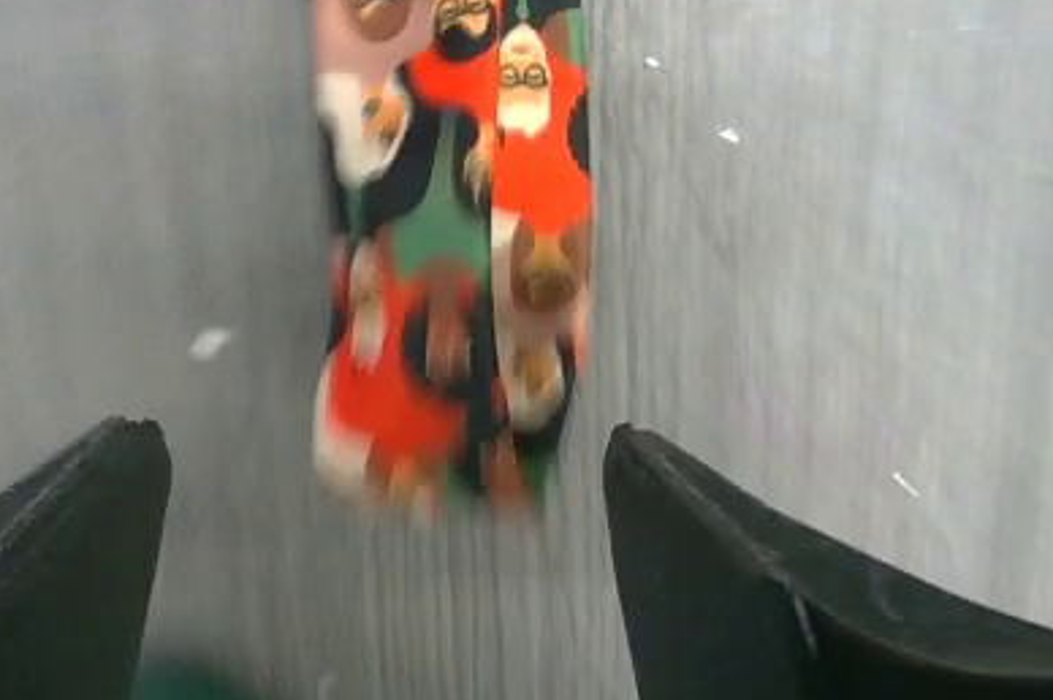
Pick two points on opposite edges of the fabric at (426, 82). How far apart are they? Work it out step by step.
Actual span: about 4.6 cm
Endpoints: (315, 88), (586, 74)
Span in the image = sqrt((586 - 315)^2 + (88 - 74)^2) = 271 px
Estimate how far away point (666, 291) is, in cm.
19.5
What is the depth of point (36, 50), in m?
0.19
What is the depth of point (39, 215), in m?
0.20
